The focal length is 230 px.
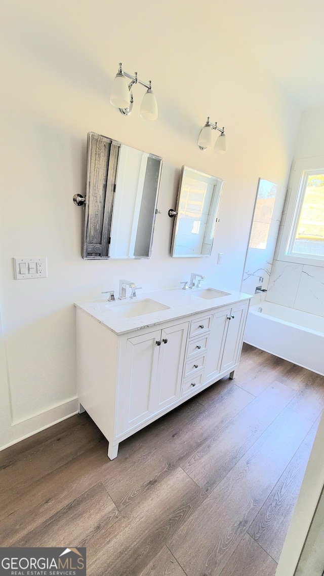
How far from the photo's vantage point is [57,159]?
50.3 inches

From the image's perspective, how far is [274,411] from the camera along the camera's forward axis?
1945 millimetres

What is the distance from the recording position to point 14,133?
1.14 m

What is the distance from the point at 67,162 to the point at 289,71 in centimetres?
239

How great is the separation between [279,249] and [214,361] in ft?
7.24

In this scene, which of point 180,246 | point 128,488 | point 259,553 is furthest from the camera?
point 180,246

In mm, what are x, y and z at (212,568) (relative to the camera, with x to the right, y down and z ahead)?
(217, 1197, 1002)

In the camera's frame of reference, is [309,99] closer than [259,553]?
No

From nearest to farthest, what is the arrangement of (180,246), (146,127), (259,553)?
(259,553) → (146,127) → (180,246)

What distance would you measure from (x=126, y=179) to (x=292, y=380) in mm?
2419

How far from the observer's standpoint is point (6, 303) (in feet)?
4.18

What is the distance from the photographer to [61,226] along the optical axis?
4.51 feet

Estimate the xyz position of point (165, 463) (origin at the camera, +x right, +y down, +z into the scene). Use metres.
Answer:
(0.02, 1.06, 1.42)

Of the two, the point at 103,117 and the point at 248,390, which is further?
the point at 248,390

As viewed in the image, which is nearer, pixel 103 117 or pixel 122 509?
pixel 122 509

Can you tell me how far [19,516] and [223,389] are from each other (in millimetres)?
1624

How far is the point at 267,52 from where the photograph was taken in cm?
202

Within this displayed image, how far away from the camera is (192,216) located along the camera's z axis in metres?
2.04

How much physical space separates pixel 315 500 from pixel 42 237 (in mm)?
1555

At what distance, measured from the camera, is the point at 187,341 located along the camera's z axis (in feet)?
5.29

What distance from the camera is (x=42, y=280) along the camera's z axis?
1.38 meters

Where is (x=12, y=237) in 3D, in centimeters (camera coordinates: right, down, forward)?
(-78, -27, 123)

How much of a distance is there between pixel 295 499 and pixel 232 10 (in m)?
3.12
